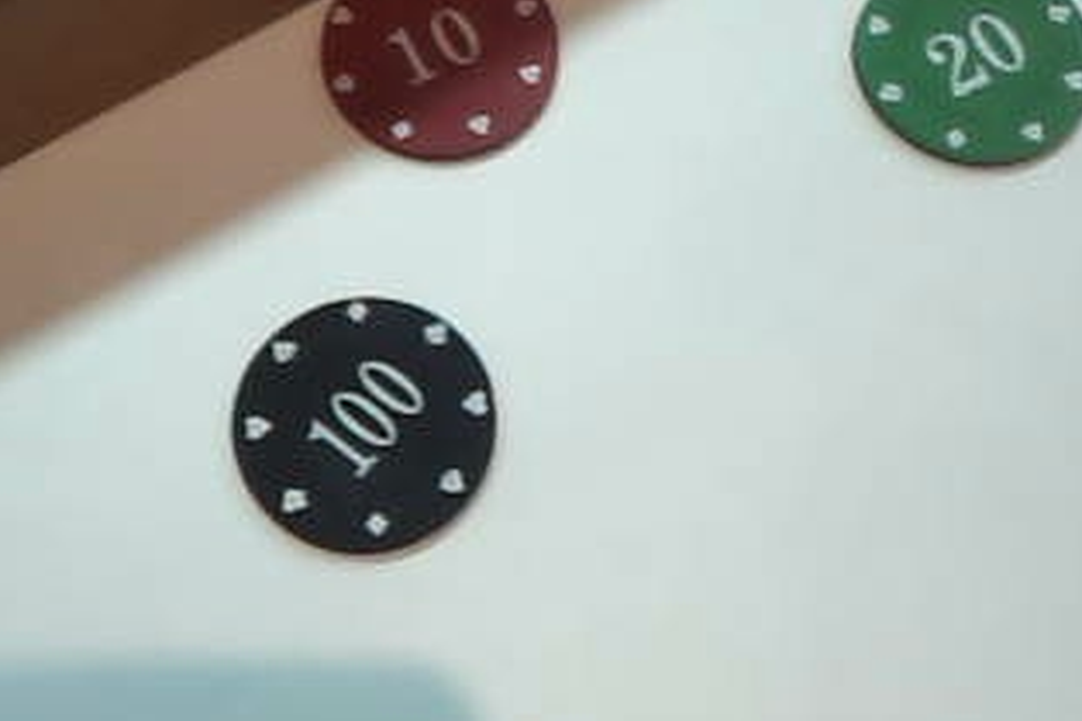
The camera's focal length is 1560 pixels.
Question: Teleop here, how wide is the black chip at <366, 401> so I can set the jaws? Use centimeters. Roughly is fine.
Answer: about 4 cm

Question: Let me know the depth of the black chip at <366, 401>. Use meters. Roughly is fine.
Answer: about 0.23 m

